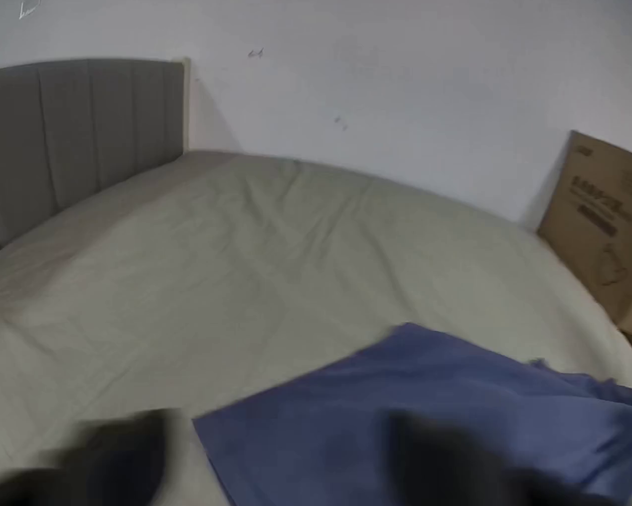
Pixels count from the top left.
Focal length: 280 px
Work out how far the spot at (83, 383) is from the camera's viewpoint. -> It's roughly 178 mm from the lens.
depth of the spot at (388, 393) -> 229 mm.
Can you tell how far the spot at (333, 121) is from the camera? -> The spot at (333, 121) sits about 962 mm away.
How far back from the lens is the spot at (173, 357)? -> It's about 233 mm away.
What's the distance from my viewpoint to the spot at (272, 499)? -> Somewhere near 142 mm.
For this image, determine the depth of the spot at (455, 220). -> I'd estimate 778 mm.
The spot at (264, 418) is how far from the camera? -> 198 mm or so.
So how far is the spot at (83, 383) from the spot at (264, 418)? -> I get 173 mm.
